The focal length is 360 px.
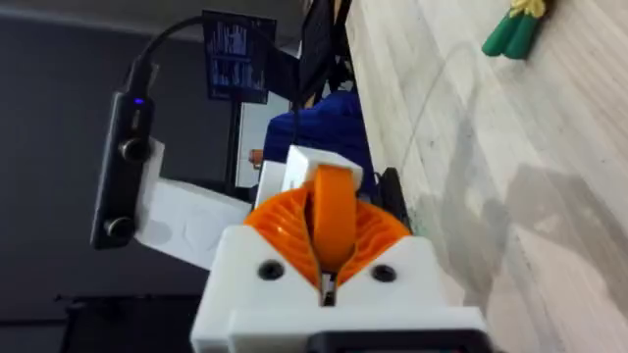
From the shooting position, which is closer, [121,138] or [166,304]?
[121,138]

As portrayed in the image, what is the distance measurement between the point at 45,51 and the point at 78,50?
0.117 metres

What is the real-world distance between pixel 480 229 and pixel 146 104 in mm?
287

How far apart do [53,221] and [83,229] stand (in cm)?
10.1

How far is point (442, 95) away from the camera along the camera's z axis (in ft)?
1.260

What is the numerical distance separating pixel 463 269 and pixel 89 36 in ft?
5.835

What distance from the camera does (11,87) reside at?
1358 millimetres

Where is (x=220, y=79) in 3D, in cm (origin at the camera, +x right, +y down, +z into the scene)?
(-43.7, -41.1, 160.5)

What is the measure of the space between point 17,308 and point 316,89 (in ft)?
3.612

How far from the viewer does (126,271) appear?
46.33 inches

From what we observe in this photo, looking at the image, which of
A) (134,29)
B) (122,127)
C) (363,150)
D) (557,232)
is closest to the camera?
(557,232)

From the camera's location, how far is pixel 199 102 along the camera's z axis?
1.558 m

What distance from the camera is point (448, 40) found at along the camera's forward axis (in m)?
0.377

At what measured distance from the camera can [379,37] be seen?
588 millimetres

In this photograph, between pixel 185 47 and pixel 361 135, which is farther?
pixel 185 47

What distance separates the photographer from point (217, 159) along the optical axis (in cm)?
147.5

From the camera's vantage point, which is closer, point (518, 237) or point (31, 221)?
point (518, 237)

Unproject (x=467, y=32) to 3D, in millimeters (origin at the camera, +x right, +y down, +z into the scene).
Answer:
(144, -134, 346)

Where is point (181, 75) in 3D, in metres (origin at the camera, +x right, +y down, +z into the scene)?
(-0.608, -0.425, 1.592)

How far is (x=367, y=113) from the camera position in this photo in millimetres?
615

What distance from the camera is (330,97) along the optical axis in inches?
43.85

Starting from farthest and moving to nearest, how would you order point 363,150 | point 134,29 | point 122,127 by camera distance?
point 134,29 > point 363,150 > point 122,127

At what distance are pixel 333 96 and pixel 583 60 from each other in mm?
907
